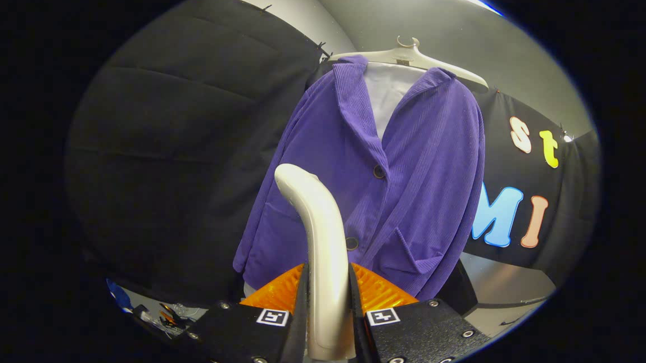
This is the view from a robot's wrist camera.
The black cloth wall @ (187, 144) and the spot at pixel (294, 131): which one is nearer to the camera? The spot at pixel (294, 131) is in front.
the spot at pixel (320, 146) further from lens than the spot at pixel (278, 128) No.
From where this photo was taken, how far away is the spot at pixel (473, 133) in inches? Somewhere near 8.3 in.
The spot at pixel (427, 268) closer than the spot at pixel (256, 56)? Yes.
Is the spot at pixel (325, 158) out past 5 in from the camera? Yes.
